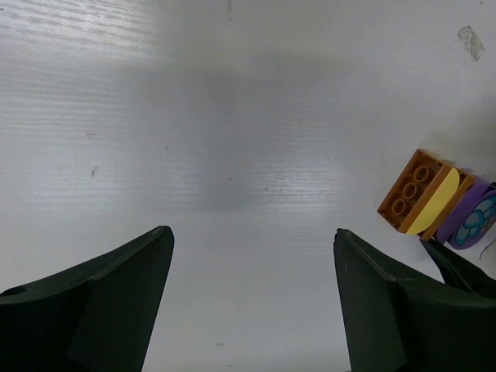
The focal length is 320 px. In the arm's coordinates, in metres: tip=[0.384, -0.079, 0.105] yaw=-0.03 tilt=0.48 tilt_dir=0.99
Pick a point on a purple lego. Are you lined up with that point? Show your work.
Purple lego: pixel (480, 208)
Spot straight below the gripper: (220, 165)
Error right in the picture ≈ 0.214 m
Error up in the picture ≈ -0.048 m
Picture right, in the arm's axes = (cos(yaw), sin(yaw)) = (cos(-0.03), sin(-0.03)) = (1.000, -0.030)
Picture up, in the arm's axes = (-sin(yaw), cos(yaw)) = (0.030, 1.000)
Move = error right × picture right + error up × picture up = 0.214 × (1.000, -0.030) + (-0.048) × (0.030, 1.000) = (0.213, -0.054) m
Goal = tip + move = (0.384, -0.079) + (0.213, -0.054) = (0.597, -0.133) m
Length of the move = √(0.213² + (-0.054)²) = 0.220 m
Lined up (within 0.02 m)? 0.220 ≥ 0.02, so no
